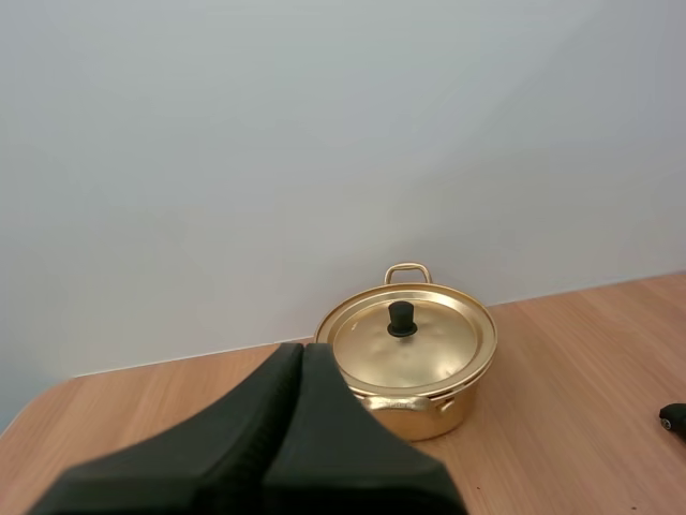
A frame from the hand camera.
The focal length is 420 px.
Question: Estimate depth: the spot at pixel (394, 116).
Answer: The spot at pixel (394, 116) sits about 42.2 centimeters away.

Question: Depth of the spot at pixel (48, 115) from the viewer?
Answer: Maybe 38.4 centimeters.

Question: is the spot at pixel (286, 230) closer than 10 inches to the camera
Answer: no

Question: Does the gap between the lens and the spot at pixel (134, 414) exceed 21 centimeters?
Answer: yes

